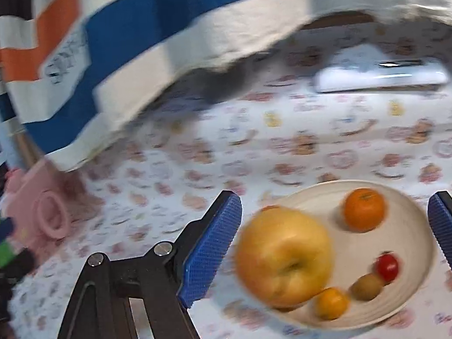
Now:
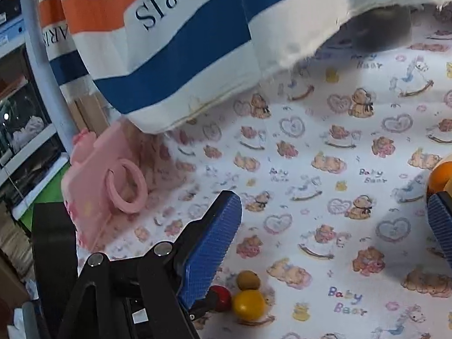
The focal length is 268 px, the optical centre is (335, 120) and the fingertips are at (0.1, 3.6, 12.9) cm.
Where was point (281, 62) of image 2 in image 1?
[112, 126]
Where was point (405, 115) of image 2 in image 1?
[239, 161]
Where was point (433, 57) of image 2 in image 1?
[256, 107]
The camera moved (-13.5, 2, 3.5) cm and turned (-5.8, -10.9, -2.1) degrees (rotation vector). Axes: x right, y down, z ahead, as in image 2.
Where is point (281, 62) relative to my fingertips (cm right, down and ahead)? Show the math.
Match in image 1: (112, 126)
Lens distortion: too large to triangulate
Depth ~ 19.4 cm
Right of the camera = (x - centre x) * depth / focal length = (281 - 335) * 19.4 / 268 = -3.9 cm
Down from the camera = (y - centre y) * depth / focal length = (62 - 120) * 19.4 / 268 = -4.2 cm
From the fingertips = (right, down, depth) - fingertips = (-3.9, -4.2, 19.4) - (0.1, 3.6, 12.9) = (-4.0, -7.8, 6.5) cm
Between the fingers? no
